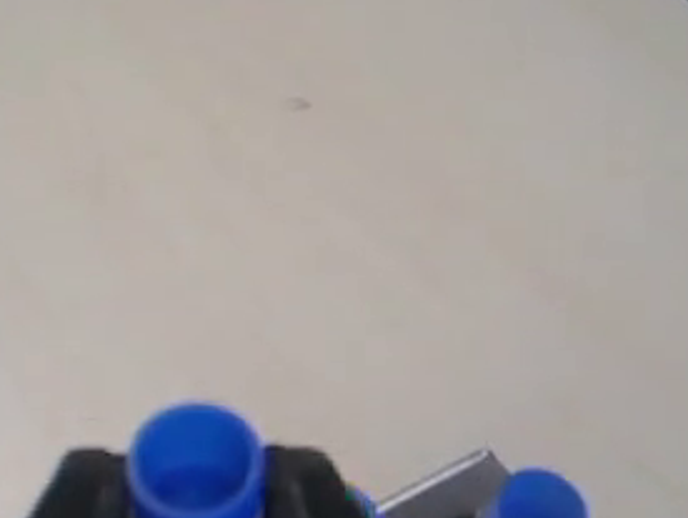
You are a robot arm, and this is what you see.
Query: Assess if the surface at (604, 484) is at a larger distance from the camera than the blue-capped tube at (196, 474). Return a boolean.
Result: true
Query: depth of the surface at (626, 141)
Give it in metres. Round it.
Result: 0.43 metres
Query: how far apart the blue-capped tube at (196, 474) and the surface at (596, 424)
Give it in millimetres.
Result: 242 millimetres
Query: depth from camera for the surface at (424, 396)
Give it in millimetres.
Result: 335 millimetres
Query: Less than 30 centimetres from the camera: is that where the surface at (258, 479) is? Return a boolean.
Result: true
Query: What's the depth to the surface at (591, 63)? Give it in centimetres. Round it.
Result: 46 centimetres
